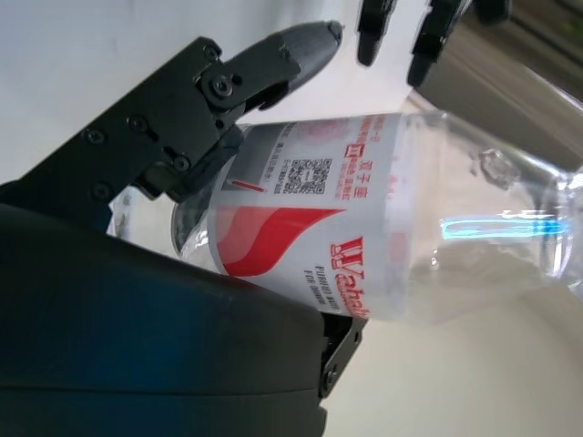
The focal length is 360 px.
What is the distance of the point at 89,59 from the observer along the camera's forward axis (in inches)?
7.43

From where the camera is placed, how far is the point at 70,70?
18.5cm

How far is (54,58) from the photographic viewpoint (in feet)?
0.58

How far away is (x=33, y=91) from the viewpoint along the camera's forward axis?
0.587 feet

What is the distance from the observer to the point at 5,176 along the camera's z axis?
0.20 m

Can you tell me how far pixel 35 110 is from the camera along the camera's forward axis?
186 mm

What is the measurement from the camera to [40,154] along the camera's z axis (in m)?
0.21

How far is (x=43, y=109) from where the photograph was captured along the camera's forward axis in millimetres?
189
